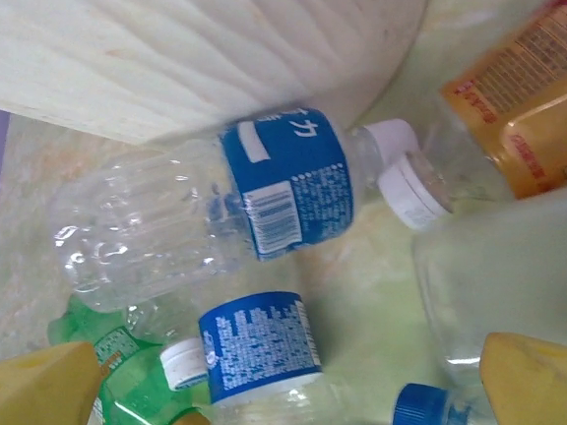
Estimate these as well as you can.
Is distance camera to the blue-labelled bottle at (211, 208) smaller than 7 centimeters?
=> no
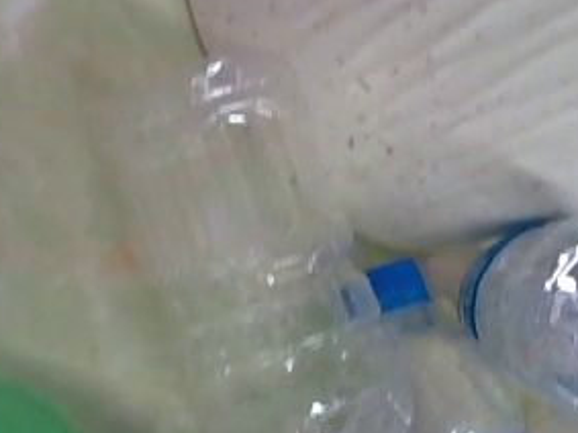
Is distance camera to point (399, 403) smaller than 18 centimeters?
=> no
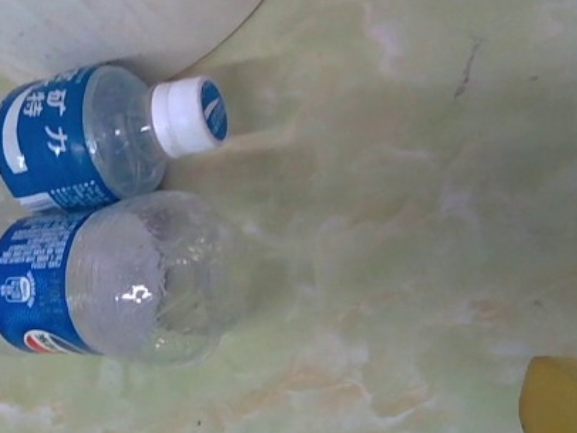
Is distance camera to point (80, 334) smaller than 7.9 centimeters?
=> no
